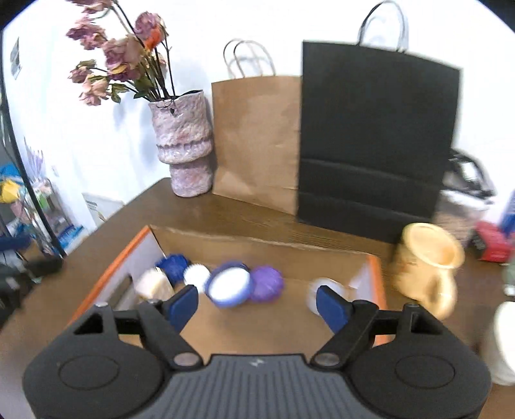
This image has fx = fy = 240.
In a 1x2 grid whose cells are indexed by decreasing x, which cell contains the orange-edged cardboard box at (113, 267), column 0 or column 1?
Options: column 0 | column 1
column 1
To make the purple cap at (267, 283) bump the dark blue cap at (172, 263) by a sideways shove, should the shove go leftward or rightward, as the camera sees it?
Options: leftward | rightward
leftward
A cursor meant for the white-and-yellow charger at (154, 287) was placed on the purple cap at (267, 283) by mistake. Which direction, as seen in this photo, corrects it: right or left?
Options: right | left
left
